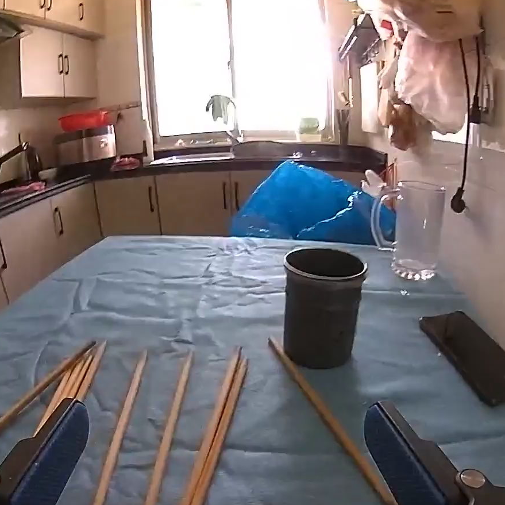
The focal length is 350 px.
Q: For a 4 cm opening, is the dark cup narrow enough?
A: Nope
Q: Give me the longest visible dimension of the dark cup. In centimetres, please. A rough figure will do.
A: 12 cm
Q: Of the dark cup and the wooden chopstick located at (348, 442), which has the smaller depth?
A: The wooden chopstick
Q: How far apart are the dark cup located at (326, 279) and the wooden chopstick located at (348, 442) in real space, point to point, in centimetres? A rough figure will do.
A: 14 cm
